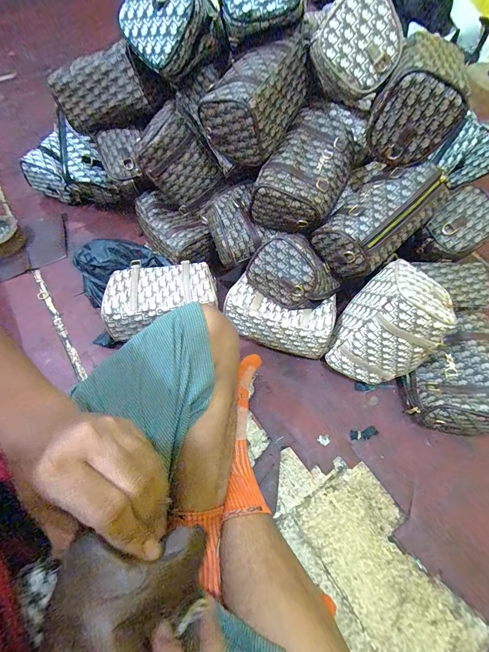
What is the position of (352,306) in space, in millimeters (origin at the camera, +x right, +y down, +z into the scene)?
(217, -38, 618)

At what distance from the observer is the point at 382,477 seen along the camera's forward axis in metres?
0.585

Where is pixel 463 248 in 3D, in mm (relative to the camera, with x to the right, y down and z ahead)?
(435, -153, 611)

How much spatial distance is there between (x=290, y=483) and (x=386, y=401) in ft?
0.887

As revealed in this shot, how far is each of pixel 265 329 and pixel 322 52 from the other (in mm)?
494

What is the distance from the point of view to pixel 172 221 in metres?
0.744

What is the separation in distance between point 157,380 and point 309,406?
0.333 meters

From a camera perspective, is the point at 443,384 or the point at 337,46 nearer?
the point at 337,46

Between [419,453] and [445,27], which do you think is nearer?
[419,453]

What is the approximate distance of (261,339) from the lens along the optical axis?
0.666 metres

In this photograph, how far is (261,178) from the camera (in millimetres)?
561

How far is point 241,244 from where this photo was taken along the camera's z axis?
636mm

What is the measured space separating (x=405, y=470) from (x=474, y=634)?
0.802 feet

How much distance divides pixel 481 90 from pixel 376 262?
136.5 centimetres

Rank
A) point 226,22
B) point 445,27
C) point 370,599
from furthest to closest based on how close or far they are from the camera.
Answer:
point 445,27 → point 226,22 → point 370,599

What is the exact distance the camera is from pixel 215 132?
1.916 ft

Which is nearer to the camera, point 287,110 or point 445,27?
point 287,110

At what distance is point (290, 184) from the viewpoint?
55.5 centimetres

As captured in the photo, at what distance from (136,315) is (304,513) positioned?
48.8 centimetres

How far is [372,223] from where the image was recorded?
53.9 centimetres

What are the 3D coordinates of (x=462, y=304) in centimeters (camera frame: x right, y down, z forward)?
(44.8, -4.3, 63.3)

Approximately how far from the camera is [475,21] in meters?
1.506

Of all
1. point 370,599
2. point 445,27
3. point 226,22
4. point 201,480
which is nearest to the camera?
point 201,480
